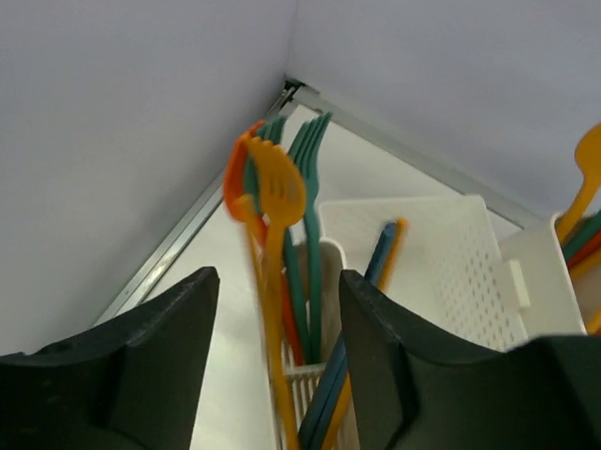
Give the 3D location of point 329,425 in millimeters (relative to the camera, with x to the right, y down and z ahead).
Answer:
(13, 88, 168)

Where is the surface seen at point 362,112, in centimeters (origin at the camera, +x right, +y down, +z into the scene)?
(6.7, -12.2, 42.5)

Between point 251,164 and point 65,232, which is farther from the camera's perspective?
point 65,232

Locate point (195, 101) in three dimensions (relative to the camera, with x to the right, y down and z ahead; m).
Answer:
(-0.079, -0.092, 0.290)

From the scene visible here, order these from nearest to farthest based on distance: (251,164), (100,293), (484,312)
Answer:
1. (251,164)
2. (484,312)
3. (100,293)

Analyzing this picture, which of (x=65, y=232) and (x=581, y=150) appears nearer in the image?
(x=581, y=150)

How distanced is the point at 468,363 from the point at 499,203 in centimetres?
41.2

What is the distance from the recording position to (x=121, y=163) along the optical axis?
24.7cm

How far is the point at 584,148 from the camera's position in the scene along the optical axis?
0.631 feet

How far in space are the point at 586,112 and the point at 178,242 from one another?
13.73 inches

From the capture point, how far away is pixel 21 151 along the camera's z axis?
174mm

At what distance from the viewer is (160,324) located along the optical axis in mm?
89

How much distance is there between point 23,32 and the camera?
0.484ft

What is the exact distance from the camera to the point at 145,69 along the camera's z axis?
221mm

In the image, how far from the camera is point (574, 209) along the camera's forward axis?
0.688 feet

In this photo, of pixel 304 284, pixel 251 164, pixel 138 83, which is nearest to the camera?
pixel 251 164

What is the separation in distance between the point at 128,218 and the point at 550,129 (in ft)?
1.16

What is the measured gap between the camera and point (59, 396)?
0.05 meters

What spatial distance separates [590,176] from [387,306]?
16.5 cm

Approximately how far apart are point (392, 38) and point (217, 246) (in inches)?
9.37

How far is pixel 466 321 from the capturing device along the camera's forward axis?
293 mm

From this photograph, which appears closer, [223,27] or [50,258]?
[50,258]

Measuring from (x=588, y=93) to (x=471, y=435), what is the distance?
34.0cm
